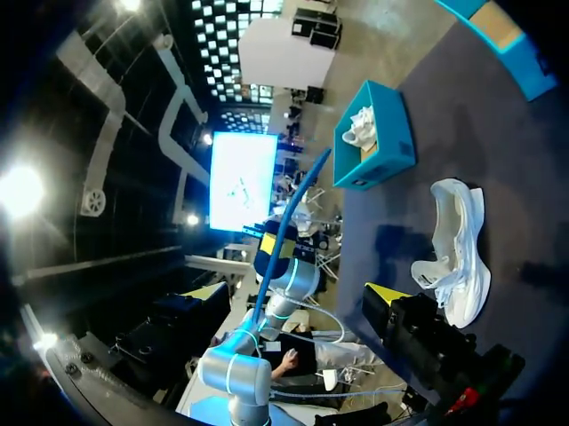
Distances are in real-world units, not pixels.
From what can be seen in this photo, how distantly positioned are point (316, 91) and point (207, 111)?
3.98m

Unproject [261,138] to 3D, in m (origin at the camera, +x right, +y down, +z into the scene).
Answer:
(-0.336, -0.770, 1.658)

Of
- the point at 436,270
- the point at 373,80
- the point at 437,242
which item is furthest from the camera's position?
the point at 373,80

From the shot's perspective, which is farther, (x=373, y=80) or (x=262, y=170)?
(x=373, y=80)

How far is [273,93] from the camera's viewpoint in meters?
5.61

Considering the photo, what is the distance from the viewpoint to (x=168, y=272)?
481.8cm

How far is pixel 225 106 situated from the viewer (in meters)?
5.79

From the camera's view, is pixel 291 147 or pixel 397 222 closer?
pixel 397 222

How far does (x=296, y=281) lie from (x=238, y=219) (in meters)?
1.66

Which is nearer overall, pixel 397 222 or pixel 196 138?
pixel 397 222

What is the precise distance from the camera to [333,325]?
2725mm

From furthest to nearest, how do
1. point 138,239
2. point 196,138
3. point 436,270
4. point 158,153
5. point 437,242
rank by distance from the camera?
point 196,138
point 158,153
point 138,239
point 437,242
point 436,270

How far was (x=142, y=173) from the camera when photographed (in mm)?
3561

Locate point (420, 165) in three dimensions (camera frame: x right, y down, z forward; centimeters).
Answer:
(35.3, -15.1, 43.4)

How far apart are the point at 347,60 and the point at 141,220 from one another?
637.9 centimetres

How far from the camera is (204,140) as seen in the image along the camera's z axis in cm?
580.9

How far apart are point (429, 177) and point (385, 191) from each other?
0.741 ft

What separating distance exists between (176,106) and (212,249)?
5173 mm

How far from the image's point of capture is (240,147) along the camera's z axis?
1665mm

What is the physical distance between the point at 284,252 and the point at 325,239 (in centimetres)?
340.3

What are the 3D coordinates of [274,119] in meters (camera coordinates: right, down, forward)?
(-0.815, -3.560, 6.035)

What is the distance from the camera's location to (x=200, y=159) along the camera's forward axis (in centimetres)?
585.0

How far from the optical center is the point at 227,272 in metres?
6.04
